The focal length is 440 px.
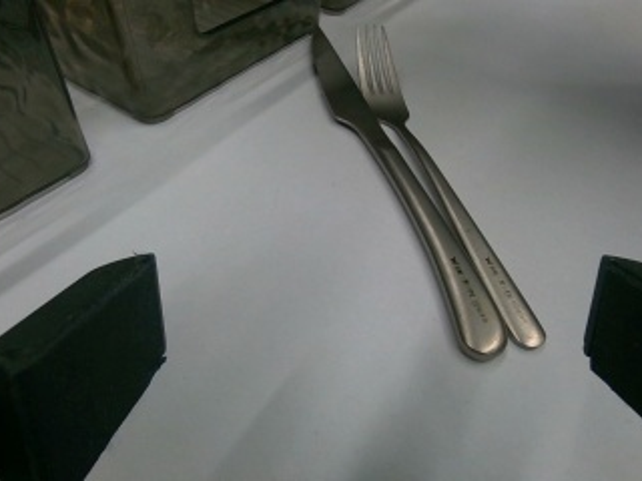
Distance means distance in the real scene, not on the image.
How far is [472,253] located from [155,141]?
152 millimetres

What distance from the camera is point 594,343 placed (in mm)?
77

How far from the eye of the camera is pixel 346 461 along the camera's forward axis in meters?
0.123

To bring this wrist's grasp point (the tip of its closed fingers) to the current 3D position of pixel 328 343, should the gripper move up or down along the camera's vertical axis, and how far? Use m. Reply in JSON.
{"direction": "down", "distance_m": 0.027}

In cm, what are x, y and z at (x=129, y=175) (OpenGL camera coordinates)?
(-8.3, 2.8, -19.1)

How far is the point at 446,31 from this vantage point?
0.315 metres

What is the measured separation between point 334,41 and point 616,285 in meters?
0.260

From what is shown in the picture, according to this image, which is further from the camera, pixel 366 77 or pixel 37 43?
pixel 366 77

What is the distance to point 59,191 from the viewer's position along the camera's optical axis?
0.594 feet

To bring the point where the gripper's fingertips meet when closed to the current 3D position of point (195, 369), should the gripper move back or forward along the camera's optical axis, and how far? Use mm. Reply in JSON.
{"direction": "forward", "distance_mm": 24}

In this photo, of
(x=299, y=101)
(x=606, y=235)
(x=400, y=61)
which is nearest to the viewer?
(x=606, y=235)

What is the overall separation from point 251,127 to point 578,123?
0.190 metres

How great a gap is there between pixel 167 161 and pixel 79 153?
0.035 meters

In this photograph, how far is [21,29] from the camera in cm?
14.4

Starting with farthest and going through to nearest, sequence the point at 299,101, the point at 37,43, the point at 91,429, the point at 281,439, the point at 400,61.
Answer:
1. the point at 400,61
2. the point at 299,101
3. the point at 37,43
4. the point at 281,439
5. the point at 91,429

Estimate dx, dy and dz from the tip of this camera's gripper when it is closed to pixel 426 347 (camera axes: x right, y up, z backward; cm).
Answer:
(2.3, -2.9, -3.5)

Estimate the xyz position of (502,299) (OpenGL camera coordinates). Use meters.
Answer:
(0.068, -0.022, -0.161)

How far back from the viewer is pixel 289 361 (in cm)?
14.2

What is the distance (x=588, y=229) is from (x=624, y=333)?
0.142 meters

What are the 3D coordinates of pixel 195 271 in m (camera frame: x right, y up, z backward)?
(-0.046, -0.011, -0.161)

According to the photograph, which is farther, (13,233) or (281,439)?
(13,233)

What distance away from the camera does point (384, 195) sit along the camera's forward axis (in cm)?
19.6

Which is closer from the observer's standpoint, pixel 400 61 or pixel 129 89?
pixel 129 89

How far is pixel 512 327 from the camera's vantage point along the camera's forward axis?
15.4 centimetres

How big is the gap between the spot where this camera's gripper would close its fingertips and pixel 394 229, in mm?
73

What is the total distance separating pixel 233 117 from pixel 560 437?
19.5 cm

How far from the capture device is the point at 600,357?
7.6 cm
